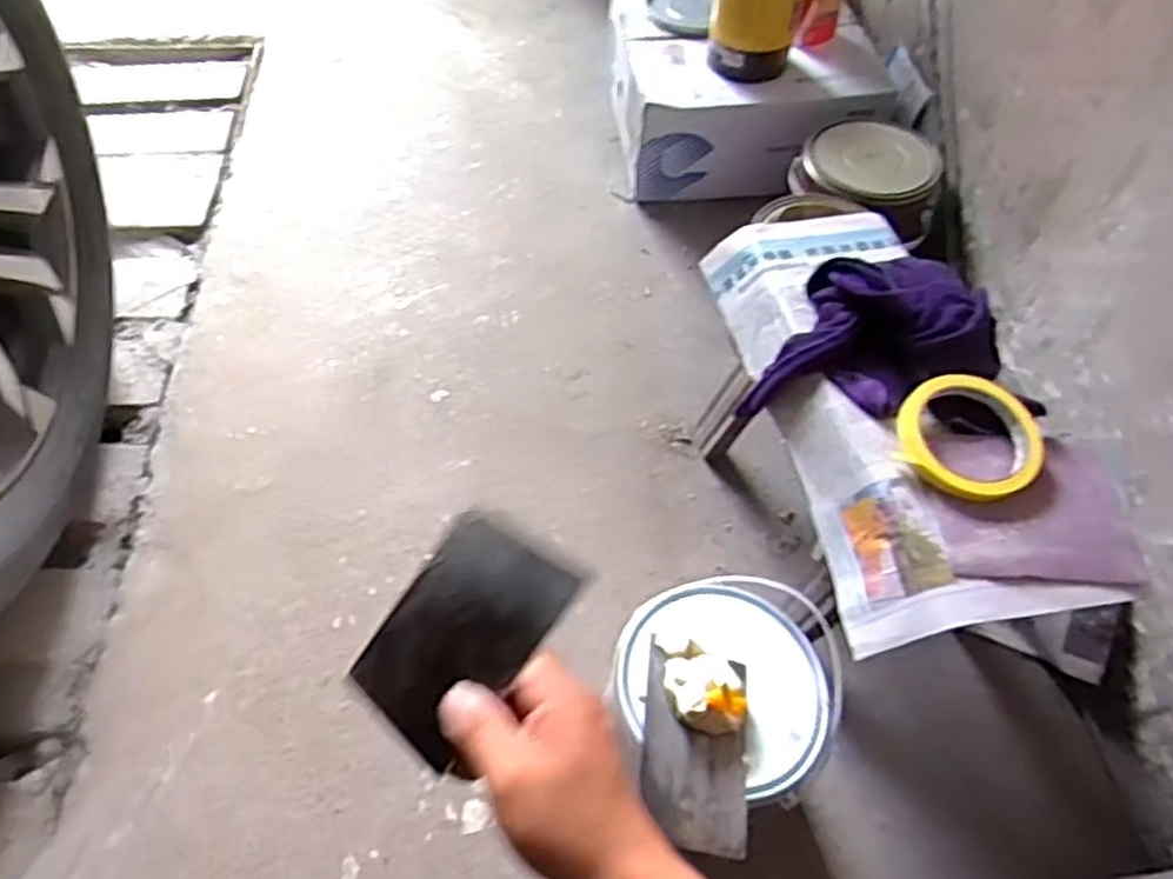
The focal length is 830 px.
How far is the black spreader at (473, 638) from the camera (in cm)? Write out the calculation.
Edge pixels: (535, 542), (404, 741)
True size: about 12.0 cm
Size in pixels = sqrt((535 - 404)^2 + (741 - 542)^2) = 238 px
Depth = focal length * true size / size in pixels = 830 * 12.0 / 238 = 41.8 cm
